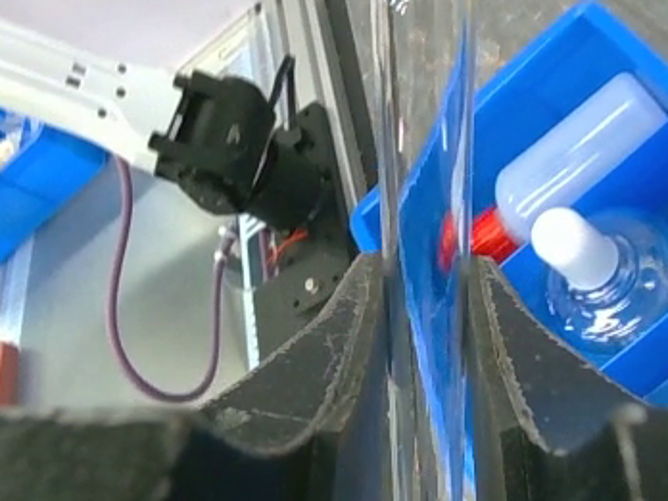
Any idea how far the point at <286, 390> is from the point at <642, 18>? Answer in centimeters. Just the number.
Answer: 47.6
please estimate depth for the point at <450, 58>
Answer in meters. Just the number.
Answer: 0.105
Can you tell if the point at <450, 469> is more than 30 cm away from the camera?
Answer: no
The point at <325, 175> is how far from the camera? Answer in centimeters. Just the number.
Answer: 62.1
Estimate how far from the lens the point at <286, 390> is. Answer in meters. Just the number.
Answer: 0.086
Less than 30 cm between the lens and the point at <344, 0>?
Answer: no
